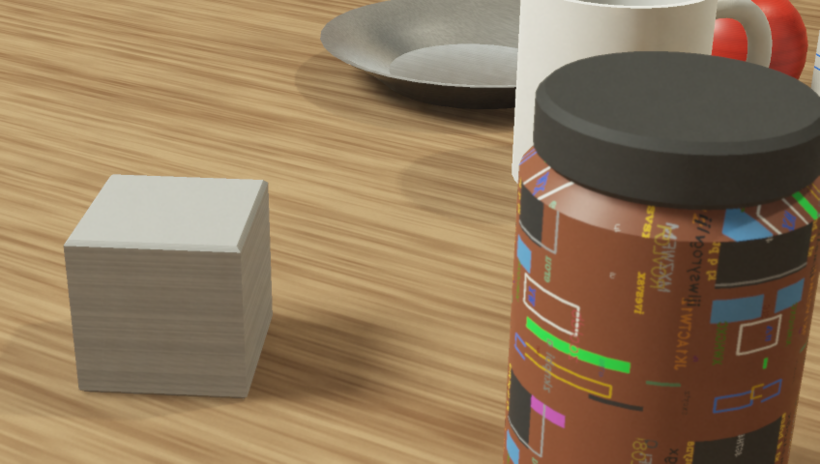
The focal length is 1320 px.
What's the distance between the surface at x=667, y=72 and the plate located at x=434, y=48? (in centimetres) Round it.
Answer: Straight line: 40cm.
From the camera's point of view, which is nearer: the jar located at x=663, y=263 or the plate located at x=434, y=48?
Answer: The jar sits closer.
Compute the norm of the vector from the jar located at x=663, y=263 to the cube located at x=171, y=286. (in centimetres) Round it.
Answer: Around 16cm, point to point.
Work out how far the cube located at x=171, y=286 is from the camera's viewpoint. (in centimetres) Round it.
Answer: Looks like 38cm.
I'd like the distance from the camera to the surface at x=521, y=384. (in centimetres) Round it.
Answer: The camera is 31cm from the surface at x=521, y=384.
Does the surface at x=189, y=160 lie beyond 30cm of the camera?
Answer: yes
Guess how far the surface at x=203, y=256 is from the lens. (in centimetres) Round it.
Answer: It's 37cm away.
